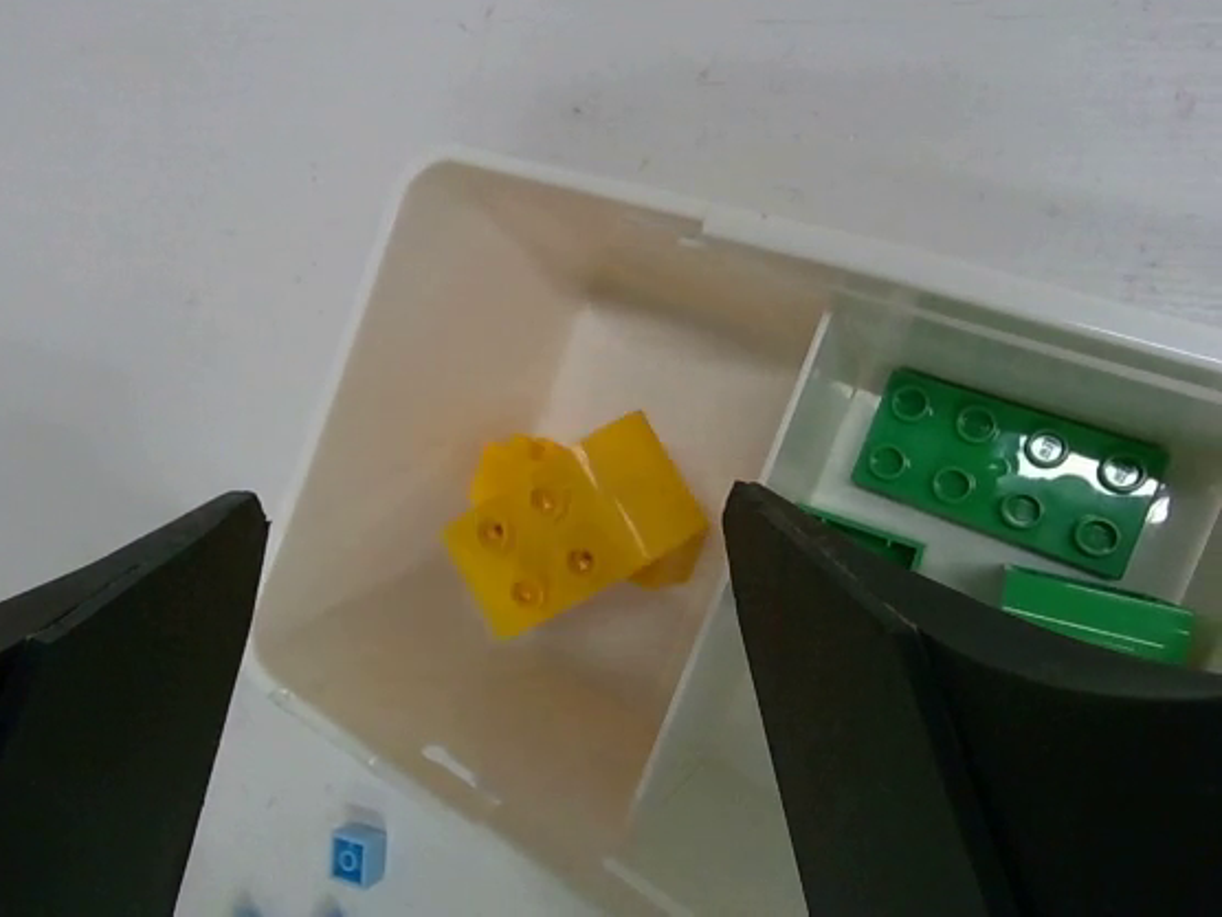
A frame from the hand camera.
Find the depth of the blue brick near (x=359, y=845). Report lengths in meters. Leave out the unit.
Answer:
0.296
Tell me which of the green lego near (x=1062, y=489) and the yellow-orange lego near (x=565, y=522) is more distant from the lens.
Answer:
yellow-orange lego
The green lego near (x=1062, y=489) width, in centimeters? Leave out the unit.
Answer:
3.1
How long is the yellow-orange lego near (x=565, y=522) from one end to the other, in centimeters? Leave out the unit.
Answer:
7.0
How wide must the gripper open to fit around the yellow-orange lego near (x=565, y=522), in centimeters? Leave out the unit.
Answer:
4.8
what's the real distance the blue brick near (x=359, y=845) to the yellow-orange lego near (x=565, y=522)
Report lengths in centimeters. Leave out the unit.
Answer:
14.6
